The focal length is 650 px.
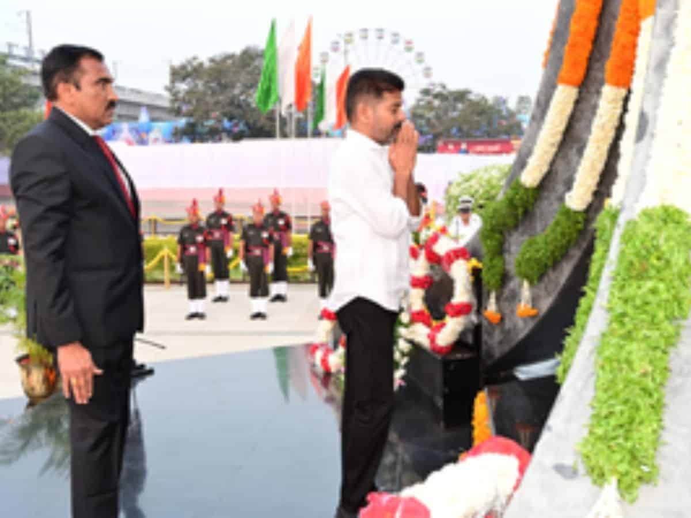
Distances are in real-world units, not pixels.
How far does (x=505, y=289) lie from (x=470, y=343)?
0.45 m

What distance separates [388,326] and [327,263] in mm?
7073

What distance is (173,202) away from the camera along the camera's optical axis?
23.2 metres

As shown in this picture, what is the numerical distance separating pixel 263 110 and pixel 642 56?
9.30 m

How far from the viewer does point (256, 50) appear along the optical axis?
40438 millimetres

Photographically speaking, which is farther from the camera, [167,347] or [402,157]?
[167,347]

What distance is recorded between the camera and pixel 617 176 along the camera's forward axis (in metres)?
2.54

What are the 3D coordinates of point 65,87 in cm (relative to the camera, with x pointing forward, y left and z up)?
(207, 89, 54)

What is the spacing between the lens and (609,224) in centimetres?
214

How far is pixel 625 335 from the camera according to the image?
5.73 ft

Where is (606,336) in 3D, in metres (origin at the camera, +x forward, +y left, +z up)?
(1.76, -0.71, -0.21)

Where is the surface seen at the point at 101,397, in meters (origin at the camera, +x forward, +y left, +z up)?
(2.08, 0.78, -0.44)

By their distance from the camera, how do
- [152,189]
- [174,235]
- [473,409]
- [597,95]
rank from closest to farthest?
[597,95], [473,409], [174,235], [152,189]

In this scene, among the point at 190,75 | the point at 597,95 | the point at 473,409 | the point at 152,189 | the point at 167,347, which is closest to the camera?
the point at 597,95

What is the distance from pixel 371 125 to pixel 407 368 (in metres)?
2.32

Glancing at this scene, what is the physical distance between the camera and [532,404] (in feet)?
11.4

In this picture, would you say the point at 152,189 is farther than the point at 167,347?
Yes

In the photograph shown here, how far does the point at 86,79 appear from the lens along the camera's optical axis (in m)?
2.08

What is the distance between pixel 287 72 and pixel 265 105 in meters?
0.69

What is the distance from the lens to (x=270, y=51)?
36.1ft

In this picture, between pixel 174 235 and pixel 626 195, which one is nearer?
pixel 626 195

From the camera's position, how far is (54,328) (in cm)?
190

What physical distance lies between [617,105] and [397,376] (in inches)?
80.6
